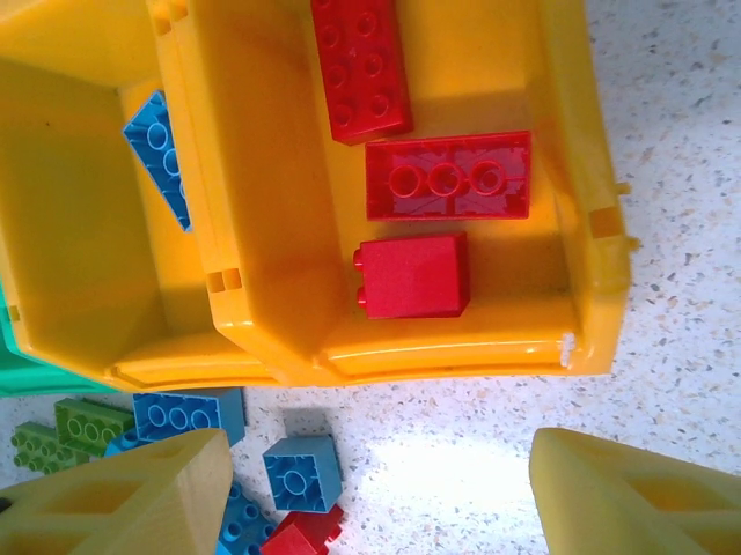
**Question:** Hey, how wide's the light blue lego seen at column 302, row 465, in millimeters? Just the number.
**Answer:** 37

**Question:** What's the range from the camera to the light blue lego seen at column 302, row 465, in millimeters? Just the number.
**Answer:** 232

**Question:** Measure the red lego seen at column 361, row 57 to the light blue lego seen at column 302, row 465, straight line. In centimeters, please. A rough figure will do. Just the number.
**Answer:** 19

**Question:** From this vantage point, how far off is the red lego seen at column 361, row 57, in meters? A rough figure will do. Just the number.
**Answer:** 0.18

